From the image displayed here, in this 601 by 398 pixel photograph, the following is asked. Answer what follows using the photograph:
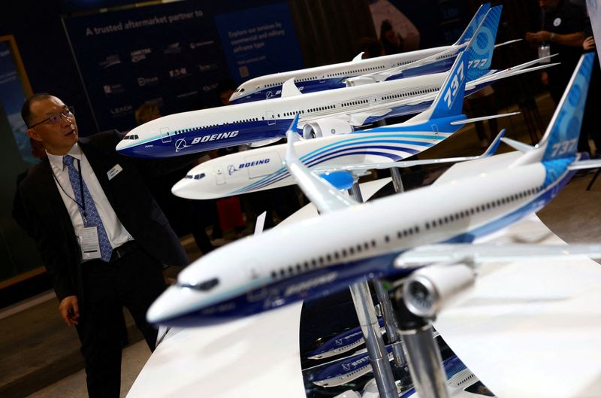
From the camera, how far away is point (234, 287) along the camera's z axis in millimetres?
2316

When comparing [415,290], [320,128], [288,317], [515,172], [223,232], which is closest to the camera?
[415,290]

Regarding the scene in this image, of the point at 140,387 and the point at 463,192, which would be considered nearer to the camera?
the point at 463,192

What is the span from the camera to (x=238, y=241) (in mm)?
2484

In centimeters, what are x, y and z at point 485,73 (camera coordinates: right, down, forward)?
(144, -97, 493)

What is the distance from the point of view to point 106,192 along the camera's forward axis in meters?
4.77

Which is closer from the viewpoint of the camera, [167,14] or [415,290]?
[415,290]

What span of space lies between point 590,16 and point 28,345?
8.03 m

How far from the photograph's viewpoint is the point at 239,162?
3.70m

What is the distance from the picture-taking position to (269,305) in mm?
2418

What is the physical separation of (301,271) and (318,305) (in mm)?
4008

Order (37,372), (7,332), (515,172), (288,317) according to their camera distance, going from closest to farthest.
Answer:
(515,172) < (288,317) < (37,372) < (7,332)

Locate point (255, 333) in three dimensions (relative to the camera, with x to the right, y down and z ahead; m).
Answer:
(-0.37, 1.11, 5.22)

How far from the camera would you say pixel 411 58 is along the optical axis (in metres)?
5.42

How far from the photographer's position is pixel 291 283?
238 centimetres

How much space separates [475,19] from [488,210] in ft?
10.1

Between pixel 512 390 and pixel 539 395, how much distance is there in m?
0.15

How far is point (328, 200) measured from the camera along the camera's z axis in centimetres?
297

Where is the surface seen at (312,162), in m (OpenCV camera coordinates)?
(0.07, -0.21, 3.68)

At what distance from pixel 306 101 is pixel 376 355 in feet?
5.97

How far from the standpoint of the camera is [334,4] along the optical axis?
1171 centimetres

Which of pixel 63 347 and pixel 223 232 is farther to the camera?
pixel 223 232

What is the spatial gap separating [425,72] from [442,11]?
8.12 meters
